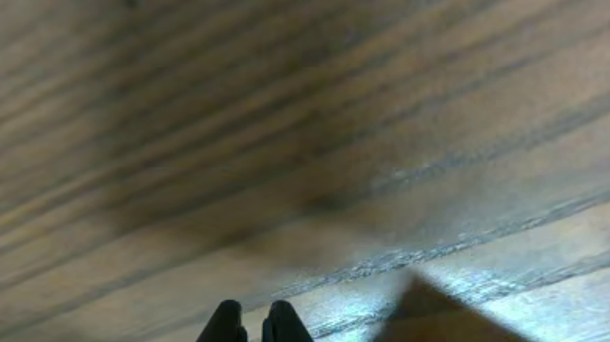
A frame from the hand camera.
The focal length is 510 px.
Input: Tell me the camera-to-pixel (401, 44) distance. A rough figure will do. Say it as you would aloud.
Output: five inches
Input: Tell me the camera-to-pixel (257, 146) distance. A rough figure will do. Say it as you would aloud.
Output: five inches
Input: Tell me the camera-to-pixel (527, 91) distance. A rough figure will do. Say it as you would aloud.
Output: five inches
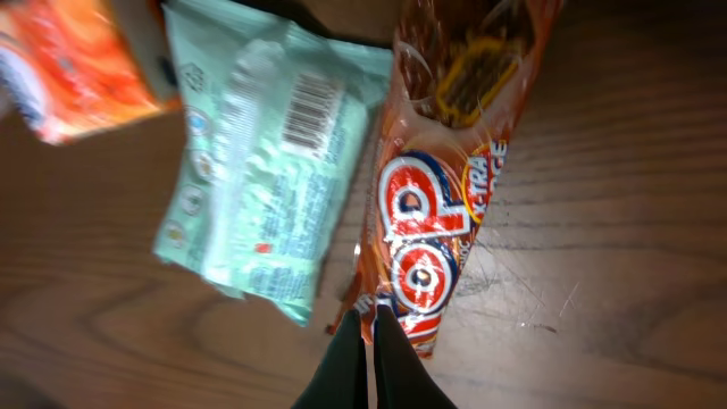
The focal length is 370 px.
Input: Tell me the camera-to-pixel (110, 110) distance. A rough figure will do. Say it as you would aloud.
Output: six inches
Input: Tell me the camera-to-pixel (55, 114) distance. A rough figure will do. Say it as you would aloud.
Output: six inches
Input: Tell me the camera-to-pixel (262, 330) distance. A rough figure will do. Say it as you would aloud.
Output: eight inches
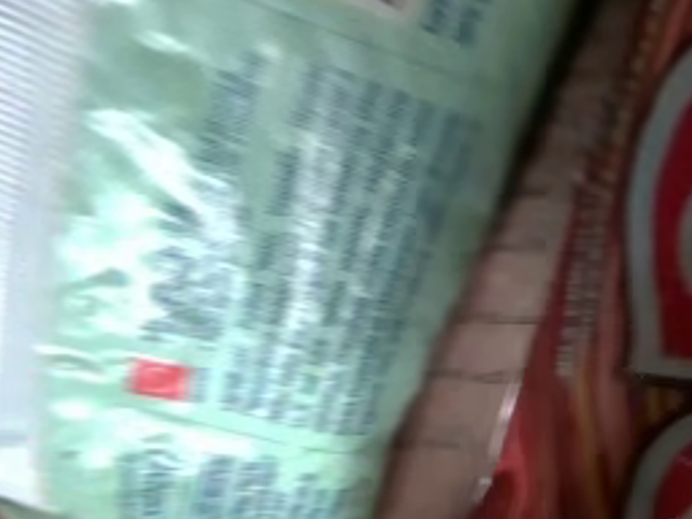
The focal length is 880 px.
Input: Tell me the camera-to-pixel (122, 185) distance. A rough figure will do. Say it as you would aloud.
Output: three inches
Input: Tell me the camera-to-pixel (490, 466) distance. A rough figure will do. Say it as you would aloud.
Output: four inches
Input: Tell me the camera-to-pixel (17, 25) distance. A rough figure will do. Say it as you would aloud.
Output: three inches
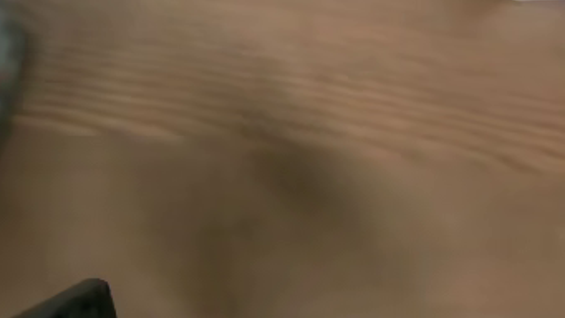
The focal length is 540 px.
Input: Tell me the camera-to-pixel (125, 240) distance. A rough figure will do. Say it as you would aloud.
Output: fourteen inches
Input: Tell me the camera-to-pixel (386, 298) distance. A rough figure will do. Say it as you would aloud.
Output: fourteen inches
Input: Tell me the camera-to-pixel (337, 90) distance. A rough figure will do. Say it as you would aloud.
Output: seventeen inches
